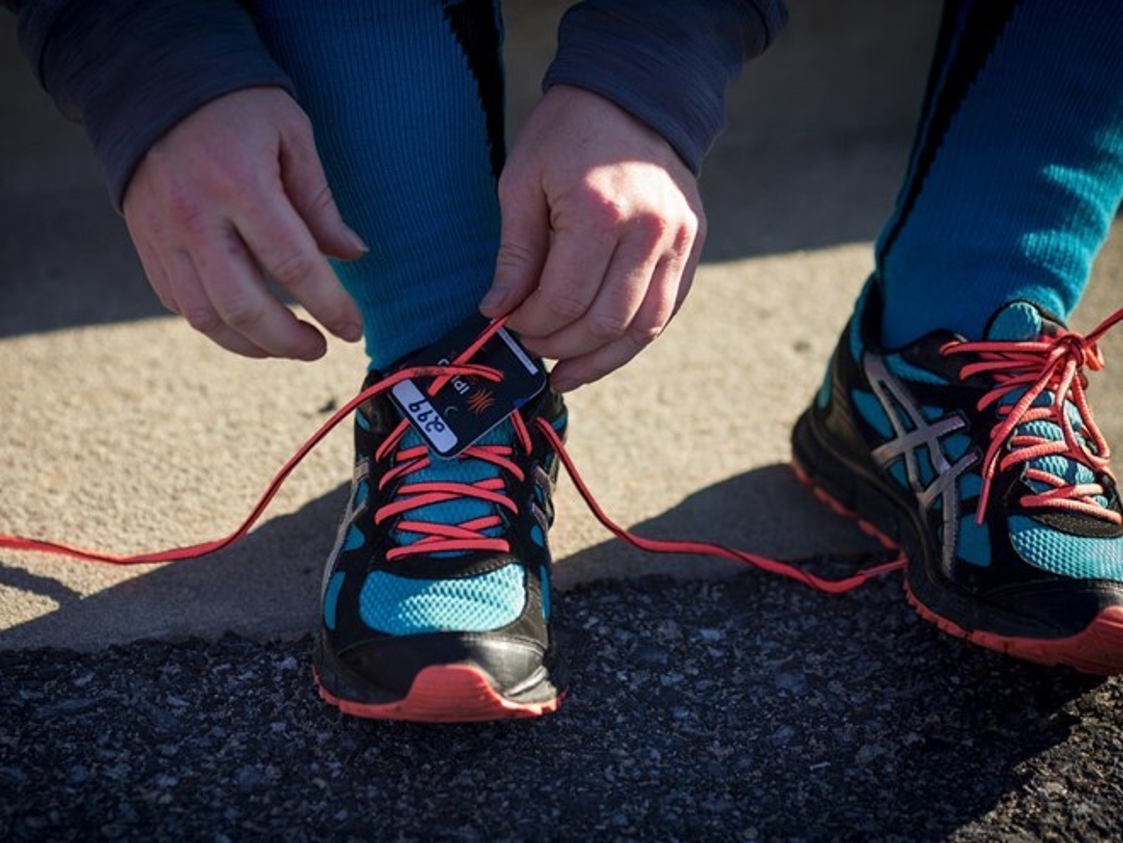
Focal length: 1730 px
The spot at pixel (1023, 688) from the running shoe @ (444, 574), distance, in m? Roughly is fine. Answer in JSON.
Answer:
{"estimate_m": 0.28}
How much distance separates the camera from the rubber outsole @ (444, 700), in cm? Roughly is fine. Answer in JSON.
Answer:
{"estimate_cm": 73}
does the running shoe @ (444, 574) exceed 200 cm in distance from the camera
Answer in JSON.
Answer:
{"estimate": false}
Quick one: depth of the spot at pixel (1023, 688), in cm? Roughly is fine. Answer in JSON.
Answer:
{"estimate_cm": 82}
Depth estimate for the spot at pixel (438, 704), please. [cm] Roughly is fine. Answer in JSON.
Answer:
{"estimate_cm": 73}
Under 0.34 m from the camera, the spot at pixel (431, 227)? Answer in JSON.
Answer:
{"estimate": false}
